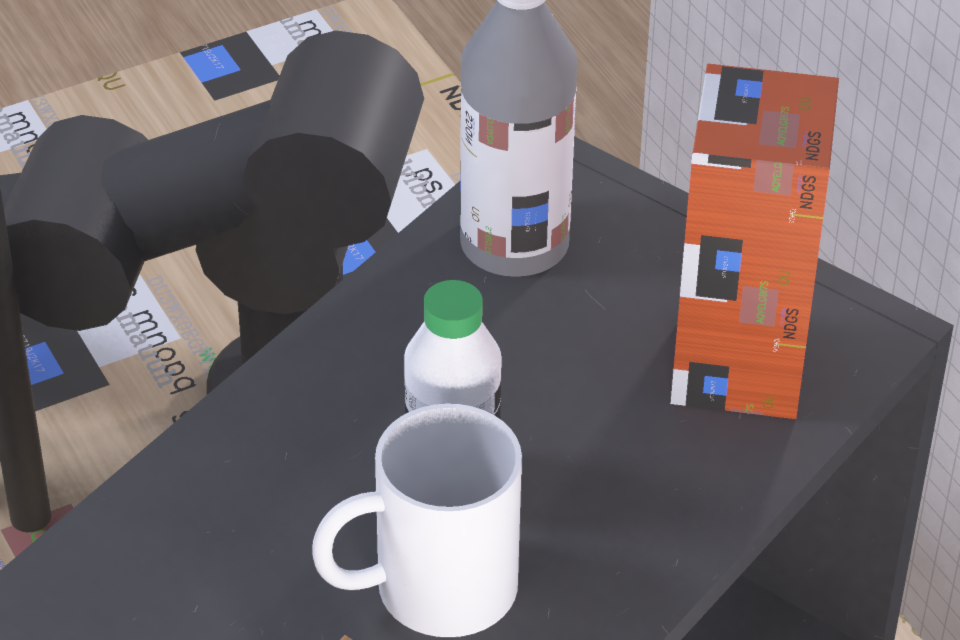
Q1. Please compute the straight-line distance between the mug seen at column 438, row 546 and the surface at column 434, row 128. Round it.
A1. Going straight from the mug seen at column 438, row 546 to the surface at column 434, row 128 covers 0.9 meters.

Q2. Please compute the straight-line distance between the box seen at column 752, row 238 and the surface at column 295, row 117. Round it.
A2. Going straight from the box seen at column 752, row 238 to the surface at column 295, row 117 covers 0.4 meters.

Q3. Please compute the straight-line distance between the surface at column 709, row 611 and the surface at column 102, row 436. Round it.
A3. Going straight from the surface at column 709, row 611 to the surface at column 102, row 436 covers 0.5 meters.

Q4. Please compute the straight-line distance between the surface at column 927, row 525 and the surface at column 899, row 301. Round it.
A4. Going straight from the surface at column 927, row 525 to the surface at column 899, row 301 covers 0.8 meters.

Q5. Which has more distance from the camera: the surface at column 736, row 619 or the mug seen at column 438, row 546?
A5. Ranking the mug seen at column 438, row 546 and the surface at column 736, row 619 by depth, the farther comes out as the surface at column 736, row 619.

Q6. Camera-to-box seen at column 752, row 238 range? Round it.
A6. The estimated depth of the box seen at column 752, row 238 from the camera is 1.4 meters.

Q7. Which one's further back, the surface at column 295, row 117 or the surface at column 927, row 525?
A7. Comparing how far the surface at column 295, row 117 and the surface at column 927, row 525 are from the camera, the farther is the surface at column 927, row 525.

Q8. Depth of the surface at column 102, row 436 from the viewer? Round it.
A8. The surface at column 102, row 436 lies at roughly 1.9 meters from the camera.

